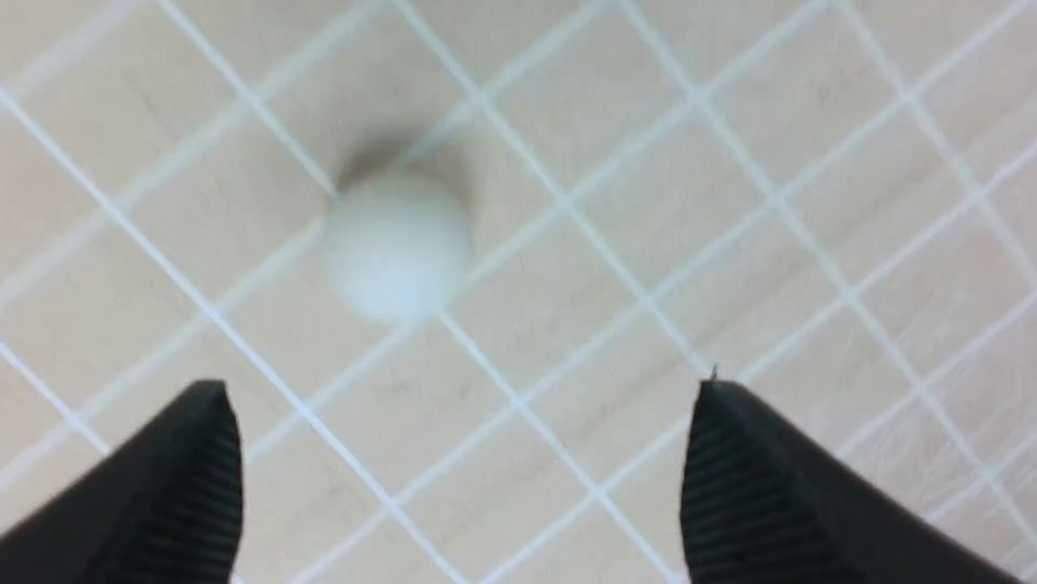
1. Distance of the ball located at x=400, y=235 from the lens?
8.6 in.
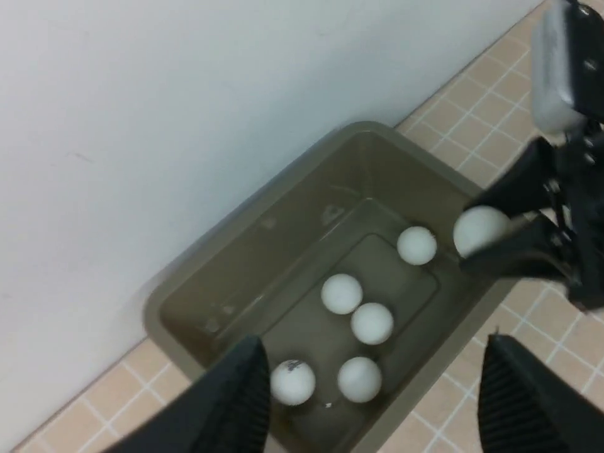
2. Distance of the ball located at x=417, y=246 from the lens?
22.1 in.
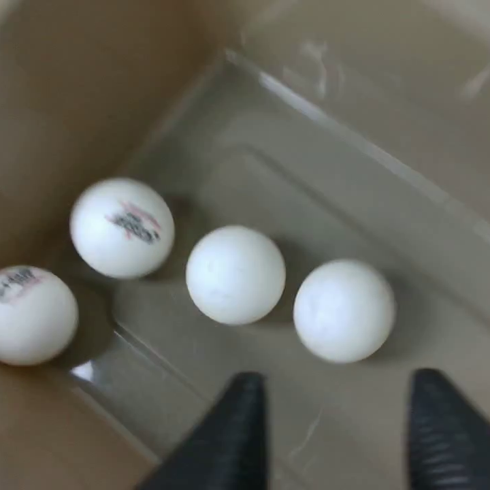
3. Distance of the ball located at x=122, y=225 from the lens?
9.5 in.
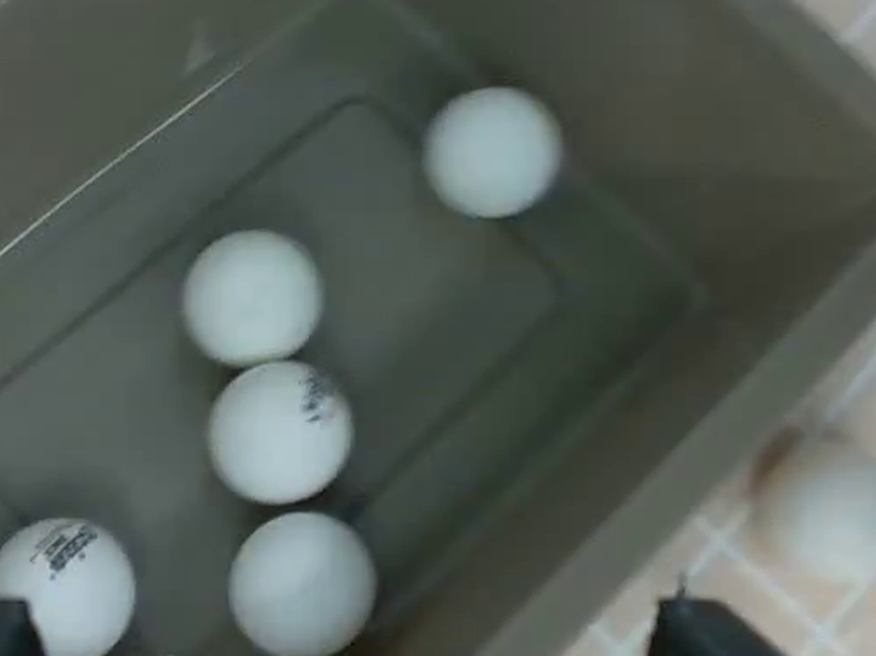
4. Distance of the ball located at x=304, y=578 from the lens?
15.9 in.
